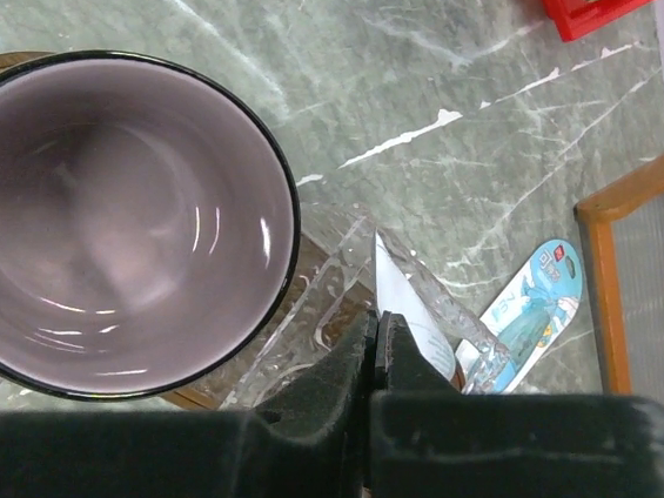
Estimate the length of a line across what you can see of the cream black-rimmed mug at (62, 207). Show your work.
Real span ≈ 8.3 cm
Endpoints: (23, 63), (115, 398)
Span in the image = sqrt((115 - 23)^2 + (398 - 63)^2) = 347 px
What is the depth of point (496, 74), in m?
0.36
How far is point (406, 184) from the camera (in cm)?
31.9
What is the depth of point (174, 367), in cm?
14.4
